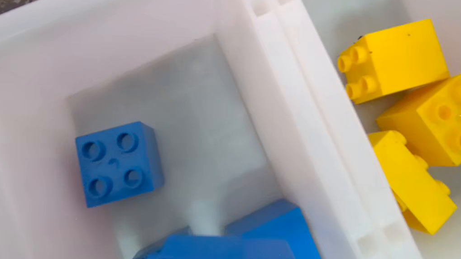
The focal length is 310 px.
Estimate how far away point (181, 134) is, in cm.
18.4
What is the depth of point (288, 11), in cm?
11.5
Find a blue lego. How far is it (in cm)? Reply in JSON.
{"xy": [120, 162], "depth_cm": 14.3}
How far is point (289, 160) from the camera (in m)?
0.140
